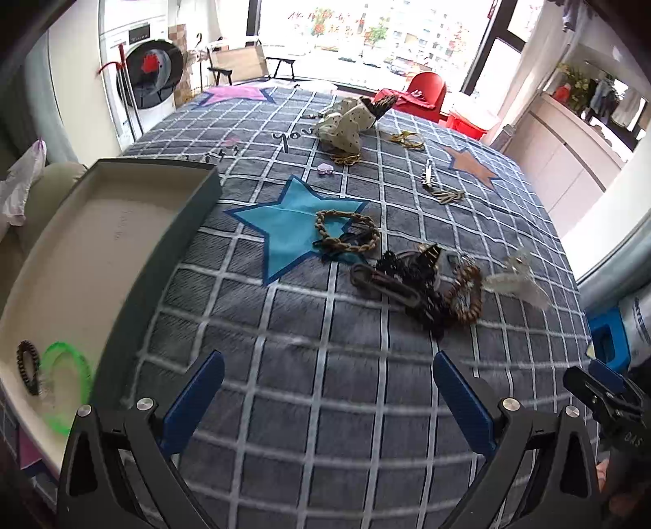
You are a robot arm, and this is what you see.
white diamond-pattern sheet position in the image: Not in frame
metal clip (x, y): column 429, row 173
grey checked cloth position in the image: column 326, row 407
